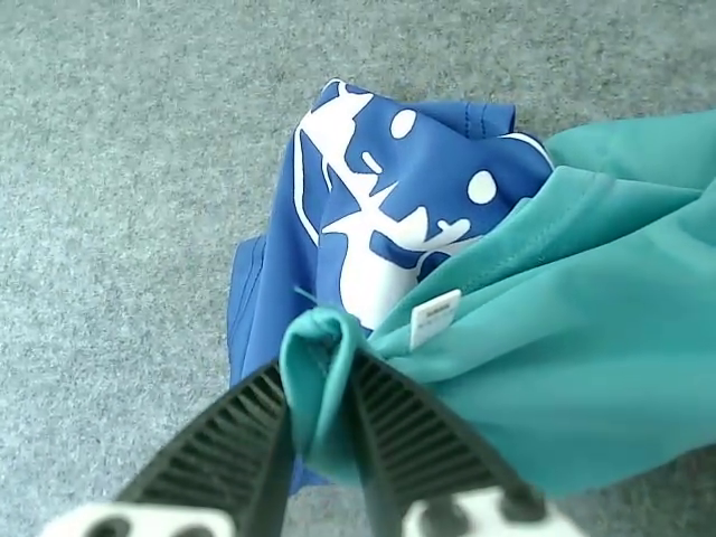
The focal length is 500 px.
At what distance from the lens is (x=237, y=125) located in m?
0.30

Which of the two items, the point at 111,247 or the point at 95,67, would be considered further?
the point at 95,67

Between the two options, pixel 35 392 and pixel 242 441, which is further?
pixel 35 392

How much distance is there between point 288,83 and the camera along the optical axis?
11.71 inches

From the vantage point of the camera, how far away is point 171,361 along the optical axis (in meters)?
0.27

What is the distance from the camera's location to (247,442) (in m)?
0.10

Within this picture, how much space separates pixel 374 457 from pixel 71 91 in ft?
1.17

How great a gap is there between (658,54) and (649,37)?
1.0 cm

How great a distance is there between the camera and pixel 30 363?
29.4 cm

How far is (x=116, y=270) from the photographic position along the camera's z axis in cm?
29.5

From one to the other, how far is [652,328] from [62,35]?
41.2cm

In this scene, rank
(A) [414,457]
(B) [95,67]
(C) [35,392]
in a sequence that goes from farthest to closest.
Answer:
(B) [95,67], (C) [35,392], (A) [414,457]

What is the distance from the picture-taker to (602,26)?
254 mm

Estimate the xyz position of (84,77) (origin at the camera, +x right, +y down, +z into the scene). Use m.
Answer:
(-0.185, -0.131, 0.345)

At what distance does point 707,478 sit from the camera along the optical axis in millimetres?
192

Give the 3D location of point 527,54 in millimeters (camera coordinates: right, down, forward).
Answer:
(88, -110, 260)

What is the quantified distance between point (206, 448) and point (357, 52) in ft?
0.83

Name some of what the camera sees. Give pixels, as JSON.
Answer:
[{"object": "teal shirt", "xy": [559, 358]}]
